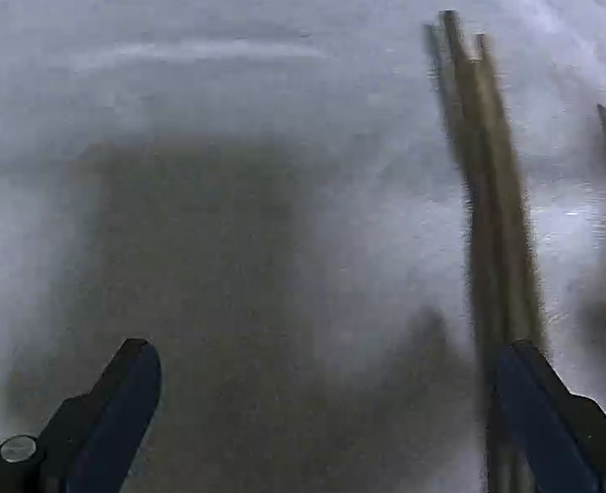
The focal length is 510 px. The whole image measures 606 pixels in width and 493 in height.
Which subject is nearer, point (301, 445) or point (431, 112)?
point (301, 445)

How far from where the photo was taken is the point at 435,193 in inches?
6.63

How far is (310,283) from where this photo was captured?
152 millimetres

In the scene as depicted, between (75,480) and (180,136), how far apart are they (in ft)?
0.388

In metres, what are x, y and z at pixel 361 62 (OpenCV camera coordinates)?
(0.022, -0.071, 0.186)

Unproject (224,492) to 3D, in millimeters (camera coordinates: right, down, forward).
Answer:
(-22, 68, 128)

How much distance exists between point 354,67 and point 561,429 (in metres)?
0.149

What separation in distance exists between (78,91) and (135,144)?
0.034m

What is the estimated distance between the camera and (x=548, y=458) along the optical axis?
8.1 centimetres

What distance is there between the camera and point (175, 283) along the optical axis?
5.75 inches

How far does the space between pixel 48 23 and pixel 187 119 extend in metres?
0.081

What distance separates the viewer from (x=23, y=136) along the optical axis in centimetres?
15.6

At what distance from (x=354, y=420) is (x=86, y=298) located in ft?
0.280

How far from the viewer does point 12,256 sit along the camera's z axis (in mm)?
141

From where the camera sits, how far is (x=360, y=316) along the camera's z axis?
0.494 feet

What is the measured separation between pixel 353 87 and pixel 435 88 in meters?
0.034

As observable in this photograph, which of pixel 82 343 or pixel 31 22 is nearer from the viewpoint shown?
pixel 82 343

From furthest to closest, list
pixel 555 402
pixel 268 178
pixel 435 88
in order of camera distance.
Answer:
1. pixel 435 88
2. pixel 268 178
3. pixel 555 402

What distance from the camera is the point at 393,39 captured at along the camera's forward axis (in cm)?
19.3

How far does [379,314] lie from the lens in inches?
5.96

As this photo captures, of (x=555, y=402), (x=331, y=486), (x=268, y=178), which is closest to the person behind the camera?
(x=555, y=402)

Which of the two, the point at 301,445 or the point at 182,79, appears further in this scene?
the point at 182,79

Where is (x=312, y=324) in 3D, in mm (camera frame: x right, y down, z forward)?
(3, 23, 148)
